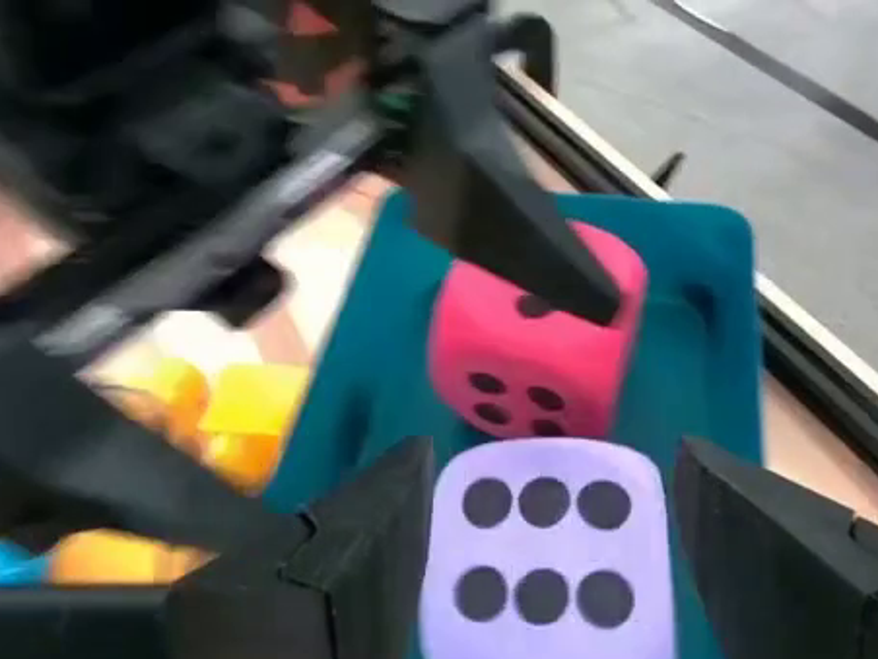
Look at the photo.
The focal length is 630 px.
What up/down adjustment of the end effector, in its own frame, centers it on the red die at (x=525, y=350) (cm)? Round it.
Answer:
Shift 3 cm down.
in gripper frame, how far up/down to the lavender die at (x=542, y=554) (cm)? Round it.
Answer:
Go 7 cm down.
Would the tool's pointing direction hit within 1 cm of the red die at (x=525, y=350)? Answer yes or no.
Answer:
No.
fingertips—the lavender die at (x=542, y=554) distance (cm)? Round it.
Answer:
Something like 10 cm.
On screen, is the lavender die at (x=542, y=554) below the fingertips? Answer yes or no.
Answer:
Yes.
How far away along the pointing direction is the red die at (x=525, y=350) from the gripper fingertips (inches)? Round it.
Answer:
5 in in the pointing direction.
